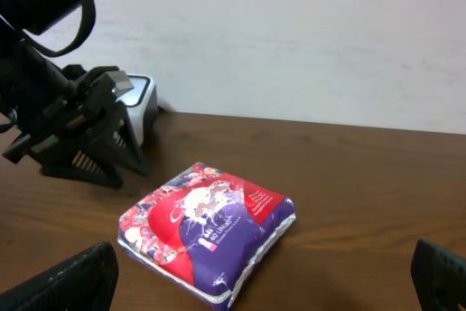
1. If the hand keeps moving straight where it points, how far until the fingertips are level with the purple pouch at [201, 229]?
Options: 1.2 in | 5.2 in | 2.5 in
5.2 in
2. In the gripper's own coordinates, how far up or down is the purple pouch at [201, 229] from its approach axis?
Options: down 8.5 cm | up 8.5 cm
down 8.5 cm
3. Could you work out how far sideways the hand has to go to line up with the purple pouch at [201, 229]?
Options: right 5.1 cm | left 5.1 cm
left 5.1 cm
